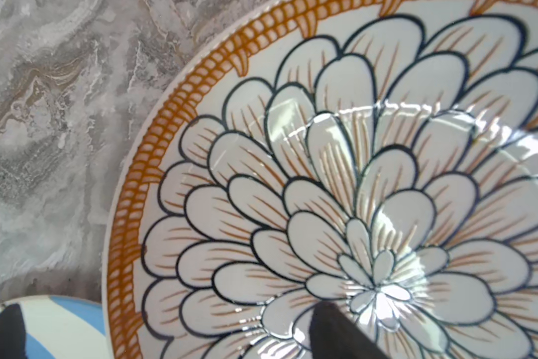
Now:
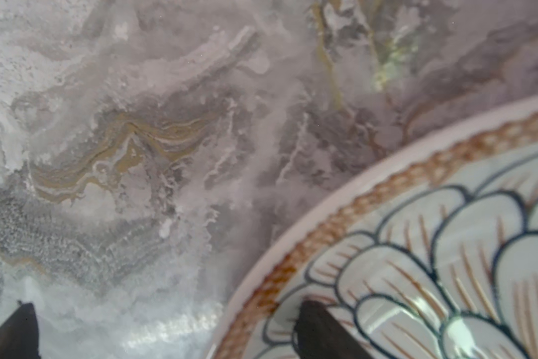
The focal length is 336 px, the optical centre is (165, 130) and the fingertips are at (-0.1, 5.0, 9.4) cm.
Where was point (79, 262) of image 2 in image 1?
[4, 183]
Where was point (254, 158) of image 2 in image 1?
[112, 77]
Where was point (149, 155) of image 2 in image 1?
[47, 89]
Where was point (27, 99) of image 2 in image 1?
out of view
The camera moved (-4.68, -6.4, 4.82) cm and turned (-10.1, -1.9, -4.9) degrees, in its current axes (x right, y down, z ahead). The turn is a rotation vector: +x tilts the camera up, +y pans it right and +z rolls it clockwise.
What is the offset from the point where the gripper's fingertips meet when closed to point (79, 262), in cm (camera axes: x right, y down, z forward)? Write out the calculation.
In image 1: (4, 183)
Lens distortion: small
Corrected for the turn = (4, 183) rotated by (10.1, 1.9, 4.9) degrees = (17, 110)
Disparity in y = 110 − 262 = -152 px
Pixels from centre = 110 − 130 = -20 px
Depth = (focal length × move down − pixels from centre × move ahead) / disparity = (336 × (-6.4) − (-20) × 4.82) / (-152) = (-2150.4 − (-96.4)) / (-152) = -2054 / (-152) = 13.5 cm
Right of the camera ≈ -3.5 cm
Down from the camera ≈ 5.0 cm
Offset = (right, down, depth) − fingertips = (-3.5, 5.0, 13.5) − (-0.1, 5.0, 9.4) = (-3.4, 0.0, 4.1) cm
Is that point where the fingertips would close? no
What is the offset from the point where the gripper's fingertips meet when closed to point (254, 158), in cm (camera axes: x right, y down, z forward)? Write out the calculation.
In image 1: (112, 77)
Lens distortion: small
Corrected for the turn = (112, 77) rotated by (10.1, 1.9, 4.9) degrees = (129, 10)
Disparity in y = 10 − 158 = -148 px
Pixels from centre = 10 − 130 = -120 px
Depth = (focal length × move down − pixels from centre × move ahead) / disparity = (336 × (-6.4) − (-120) × 4.82) / (-148) = (-2150.4 − (-578.4)) / (-148) = -1572 / (-148) = 10.6 cm
Right of the camera = (x − centre x) × depth / focal length = (254 − 165) × 10.6 / 336 = 2.8 cm
Down from the camera = (y − centre y) × depth / focal length = (158 − 130) × 10.6 / 336 = 0.9 cm
Offset = (right, down, depth) − fingertips = (2.8, 0.9, 10.6) − (-0.1, 5.0, 9.4) = (2.9, -4.1, 1.2) cm
Is that point where the fingertips would close? no
